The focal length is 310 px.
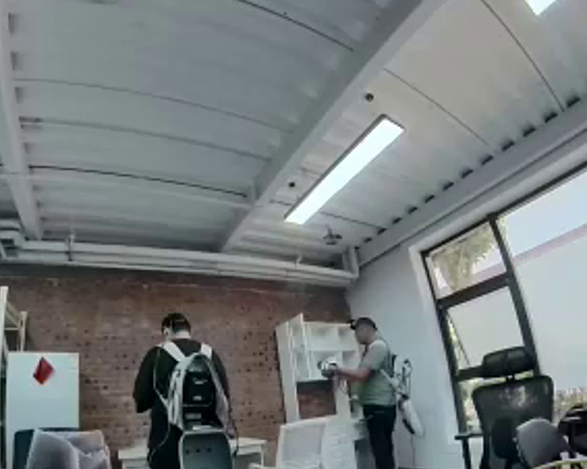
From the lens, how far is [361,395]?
2.66 m

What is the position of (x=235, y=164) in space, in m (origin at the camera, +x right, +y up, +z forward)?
(-0.457, 0.573, 2.604)

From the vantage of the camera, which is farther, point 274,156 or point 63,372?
point 274,156

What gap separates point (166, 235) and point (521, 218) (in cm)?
356.5

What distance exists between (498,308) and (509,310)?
0.11m

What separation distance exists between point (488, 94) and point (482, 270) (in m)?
1.72

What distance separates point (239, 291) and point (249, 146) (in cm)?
166.2

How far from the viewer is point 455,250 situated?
11.419ft

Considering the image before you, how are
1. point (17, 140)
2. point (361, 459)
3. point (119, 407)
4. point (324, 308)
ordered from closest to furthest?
1. point (17, 140)
2. point (119, 407)
3. point (361, 459)
4. point (324, 308)

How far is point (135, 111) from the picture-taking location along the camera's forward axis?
1.95 meters

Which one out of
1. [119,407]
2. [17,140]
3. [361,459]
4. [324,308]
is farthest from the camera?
[324,308]

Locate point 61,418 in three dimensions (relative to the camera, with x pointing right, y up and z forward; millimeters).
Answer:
(-1554, -1146, 1487)

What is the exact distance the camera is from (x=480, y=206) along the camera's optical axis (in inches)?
119.05

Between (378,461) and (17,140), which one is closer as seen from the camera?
(17,140)

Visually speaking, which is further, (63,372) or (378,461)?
(378,461)

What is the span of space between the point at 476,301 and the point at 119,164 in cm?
358.0

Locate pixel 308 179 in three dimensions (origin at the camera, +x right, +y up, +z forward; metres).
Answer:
(0.131, 0.488, 2.912)

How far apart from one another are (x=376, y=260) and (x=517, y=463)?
2844mm

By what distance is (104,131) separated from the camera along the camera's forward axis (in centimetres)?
199.8

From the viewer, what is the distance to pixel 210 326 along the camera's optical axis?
120.18 inches

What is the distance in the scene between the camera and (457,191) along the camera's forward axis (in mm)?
3176

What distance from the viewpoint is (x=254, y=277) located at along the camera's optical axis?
11.675 ft

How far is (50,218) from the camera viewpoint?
253.0 centimetres
